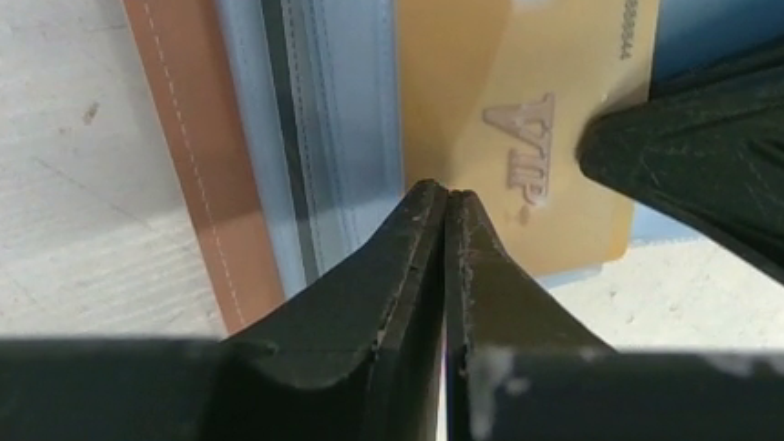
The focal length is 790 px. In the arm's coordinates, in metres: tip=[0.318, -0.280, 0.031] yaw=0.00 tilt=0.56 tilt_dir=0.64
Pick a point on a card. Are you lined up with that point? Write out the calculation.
Card: pixel (527, 8)
Spot straight below the gripper: (424, 173)
Gap right in the image ≈ 0.021 m
Gap up in the image ≈ 0.033 m
Image right, in the arm's axes = (cos(yaw), sin(yaw)) = (cos(0.00), sin(0.00)) = (1.000, 0.000)
Image up, in the arm's axes = (-sin(yaw), cos(yaw)) = (0.000, 1.000)
Move = gap right × image right + gap up × image up = 0.021 × (1.000, 0.000) + 0.033 × (0.000, 1.000) = (0.021, 0.033) m
New position = tip + move = (0.318, -0.280) + (0.021, 0.033) = (0.339, -0.247) m
Length of the move = √(0.021² + 0.033²) = 0.039 m
Lined up (within 0.02 m)? 0.039 ≥ 0.02, so no
